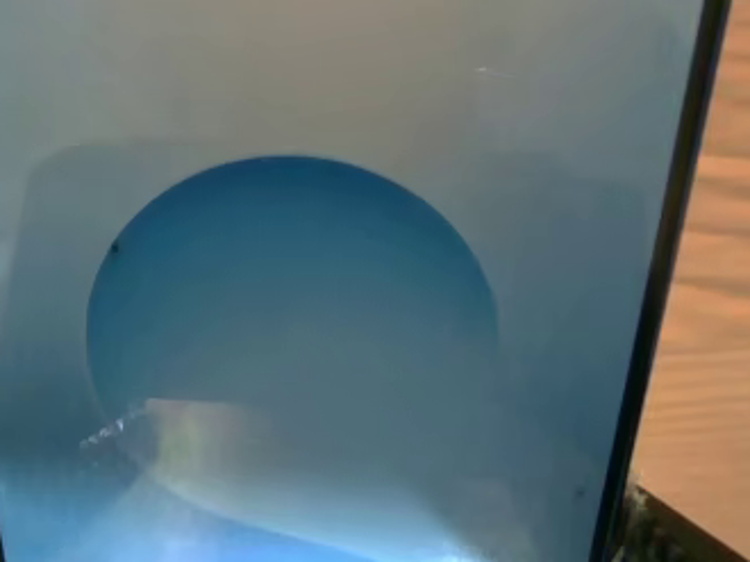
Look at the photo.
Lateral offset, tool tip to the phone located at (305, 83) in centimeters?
0.1 cm to the right
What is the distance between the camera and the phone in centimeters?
about 7.1 cm
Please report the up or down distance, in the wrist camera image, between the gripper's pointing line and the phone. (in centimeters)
5.7 cm up
